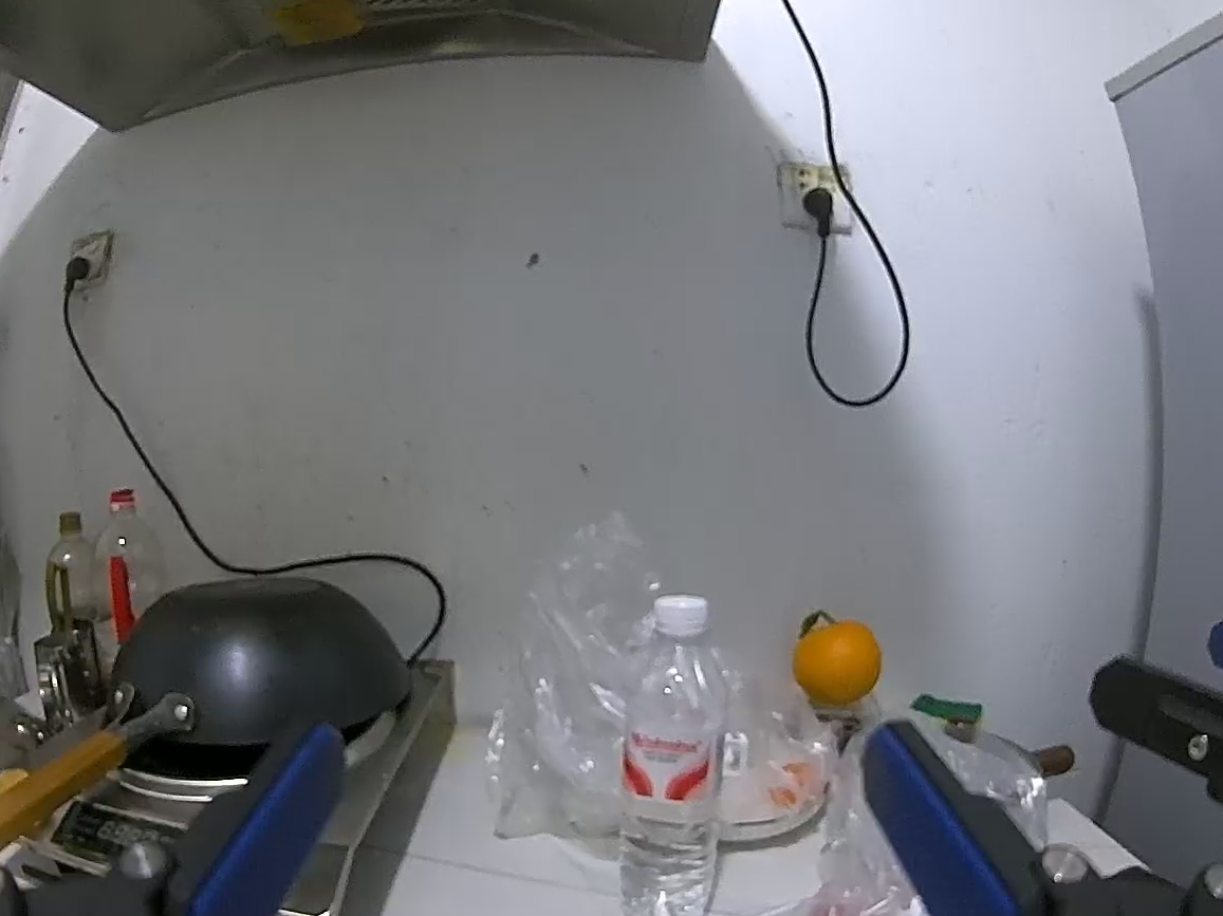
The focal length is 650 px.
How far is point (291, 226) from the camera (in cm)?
66.8
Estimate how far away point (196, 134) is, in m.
0.647
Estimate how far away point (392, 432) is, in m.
0.700
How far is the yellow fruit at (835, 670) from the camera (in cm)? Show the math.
Real size ~ 8.9 cm
Opposite edges: (827, 706), (847, 621)
Size in the image = sqrt((847 - 827)**2 + (706 - 621)**2) = 87 px
Depth = focal length * real size / size in the image = 650 * 8.9 / 87 = 66.5 cm
